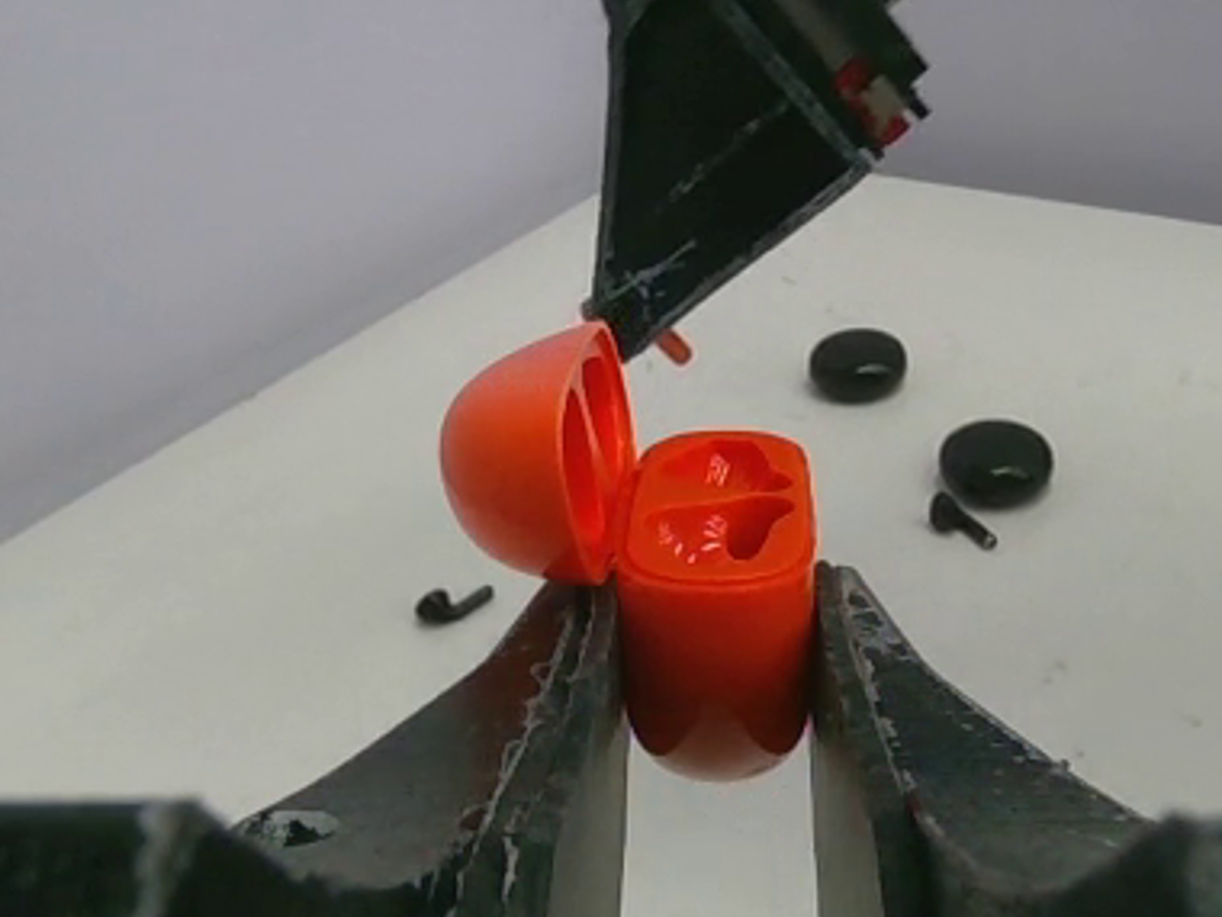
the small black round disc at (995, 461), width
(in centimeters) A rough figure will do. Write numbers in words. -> five centimetres
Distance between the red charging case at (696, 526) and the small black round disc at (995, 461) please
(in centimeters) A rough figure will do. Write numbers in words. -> forty-three centimetres
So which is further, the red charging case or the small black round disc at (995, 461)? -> the small black round disc
